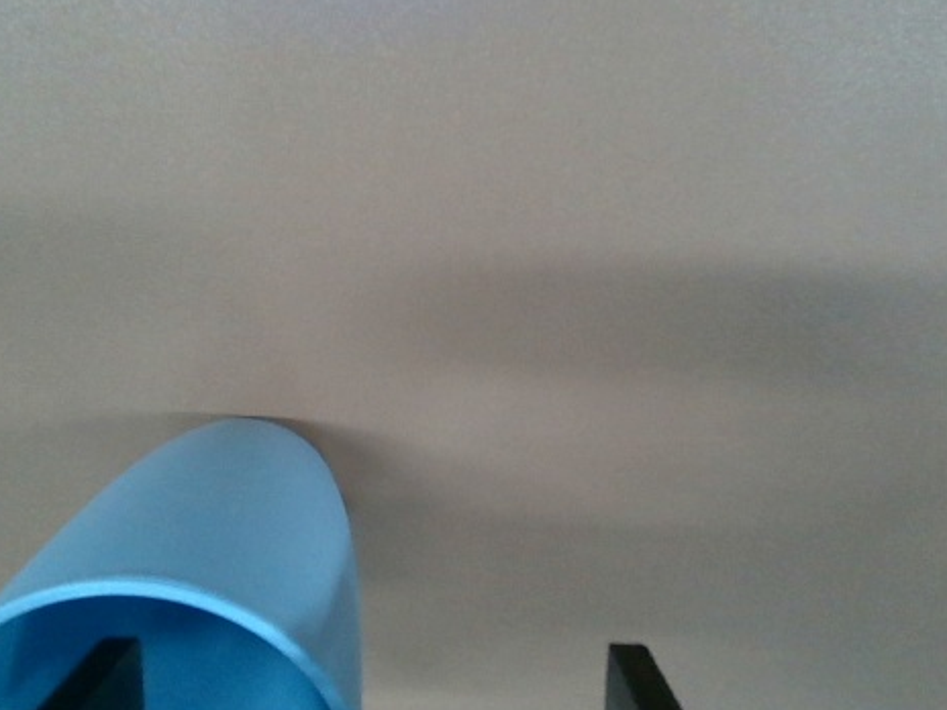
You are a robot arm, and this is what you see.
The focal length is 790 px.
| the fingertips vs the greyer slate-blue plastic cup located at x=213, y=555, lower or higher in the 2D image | lower |
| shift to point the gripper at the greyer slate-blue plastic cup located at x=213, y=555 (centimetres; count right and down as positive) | -3, -3 |
